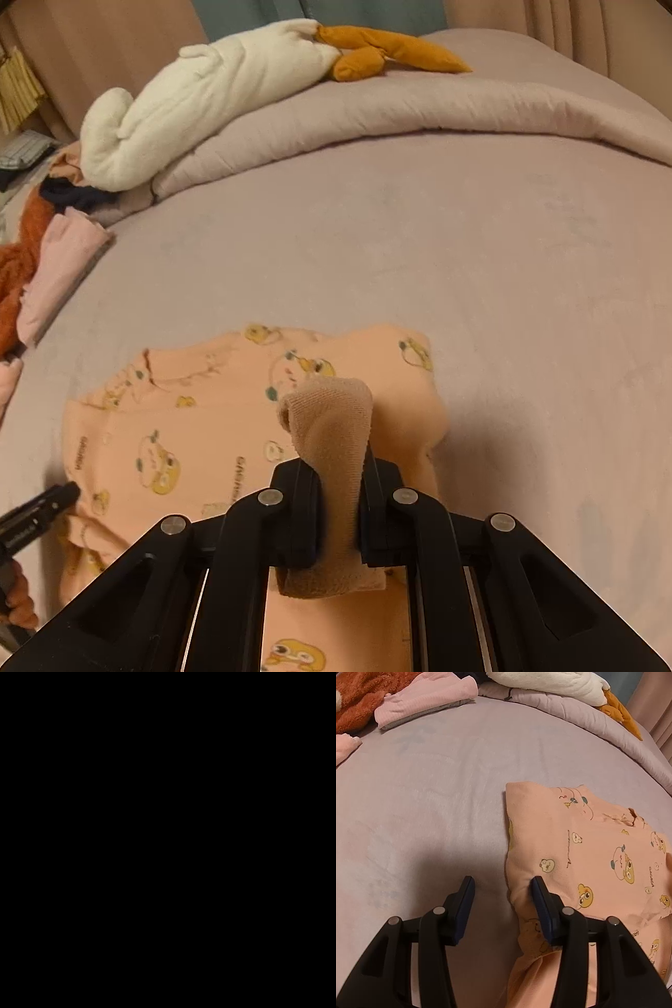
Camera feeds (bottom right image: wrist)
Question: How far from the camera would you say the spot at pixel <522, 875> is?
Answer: Depth: 11.4 cm.

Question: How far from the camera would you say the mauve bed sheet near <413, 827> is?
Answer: Depth: 12.7 cm.

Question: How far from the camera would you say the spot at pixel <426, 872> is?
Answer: Depth: 11.3 cm.

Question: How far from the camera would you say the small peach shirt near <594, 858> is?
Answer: Depth: 14.1 cm.

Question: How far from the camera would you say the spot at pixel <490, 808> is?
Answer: Depth: 15.0 cm.

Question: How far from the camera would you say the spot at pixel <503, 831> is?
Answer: Depth: 14.2 cm.

